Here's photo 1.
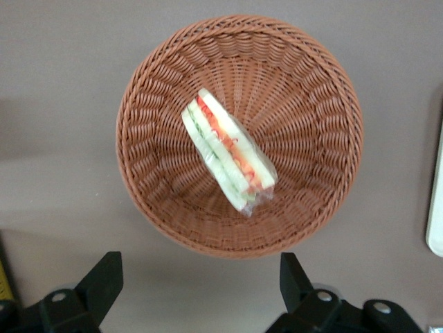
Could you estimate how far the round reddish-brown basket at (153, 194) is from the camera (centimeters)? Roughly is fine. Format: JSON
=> {"estimate_cm": 36}
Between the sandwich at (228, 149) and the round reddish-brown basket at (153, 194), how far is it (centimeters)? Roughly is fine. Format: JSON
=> {"estimate_cm": 14}
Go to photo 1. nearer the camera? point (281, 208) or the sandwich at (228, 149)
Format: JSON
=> {"estimate": "sandwich at (228, 149)"}
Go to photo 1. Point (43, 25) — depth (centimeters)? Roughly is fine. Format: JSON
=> {"estimate_cm": 33}
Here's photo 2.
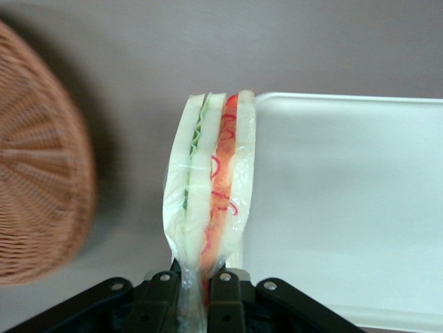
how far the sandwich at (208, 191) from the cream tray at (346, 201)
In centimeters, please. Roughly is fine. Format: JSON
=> {"estimate_cm": 20}
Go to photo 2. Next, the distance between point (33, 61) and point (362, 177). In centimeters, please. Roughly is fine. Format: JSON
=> {"estimate_cm": 31}
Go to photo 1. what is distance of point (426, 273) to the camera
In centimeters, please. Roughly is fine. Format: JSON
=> {"estimate_cm": 43}
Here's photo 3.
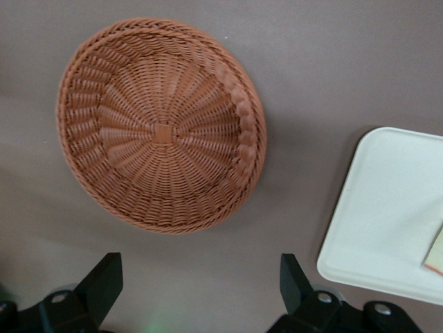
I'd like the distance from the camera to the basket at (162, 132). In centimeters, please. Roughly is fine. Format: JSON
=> {"estimate_cm": 39}
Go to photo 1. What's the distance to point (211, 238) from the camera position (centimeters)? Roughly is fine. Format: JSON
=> {"estimate_cm": 37}
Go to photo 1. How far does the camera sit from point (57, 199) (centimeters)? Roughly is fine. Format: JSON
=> {"estimate_cm": 40}
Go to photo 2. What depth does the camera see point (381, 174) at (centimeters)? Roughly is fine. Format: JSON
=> {"estimate_cm": 27}
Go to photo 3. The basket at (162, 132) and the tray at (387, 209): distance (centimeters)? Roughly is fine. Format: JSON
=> {"estimate_cm": 36}
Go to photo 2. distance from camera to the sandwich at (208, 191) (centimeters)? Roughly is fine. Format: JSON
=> {"estimate_cm": 13}
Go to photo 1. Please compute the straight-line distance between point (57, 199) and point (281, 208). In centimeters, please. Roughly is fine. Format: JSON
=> {"estimate_cm": 33}
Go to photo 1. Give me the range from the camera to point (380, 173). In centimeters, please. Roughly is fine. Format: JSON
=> {"estimate_cm": 38}
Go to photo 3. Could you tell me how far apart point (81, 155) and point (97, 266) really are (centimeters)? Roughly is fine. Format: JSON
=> {"estimate_cm": 32}
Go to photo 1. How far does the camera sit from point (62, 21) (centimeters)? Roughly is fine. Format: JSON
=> {"estimate_cm": 33}
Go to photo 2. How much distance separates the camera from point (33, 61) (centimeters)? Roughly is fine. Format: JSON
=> {"estimate_cm": 20}
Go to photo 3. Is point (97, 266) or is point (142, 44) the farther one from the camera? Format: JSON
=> {"estimate": "point (142, 44)"}
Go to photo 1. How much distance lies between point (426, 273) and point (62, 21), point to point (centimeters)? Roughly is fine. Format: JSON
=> {"estimate_cm": 64}
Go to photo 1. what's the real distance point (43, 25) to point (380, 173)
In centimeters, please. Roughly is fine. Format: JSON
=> {"estimate_cm": 49}
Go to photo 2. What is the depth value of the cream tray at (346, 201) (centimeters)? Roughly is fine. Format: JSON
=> {"estimate_cm": 28}
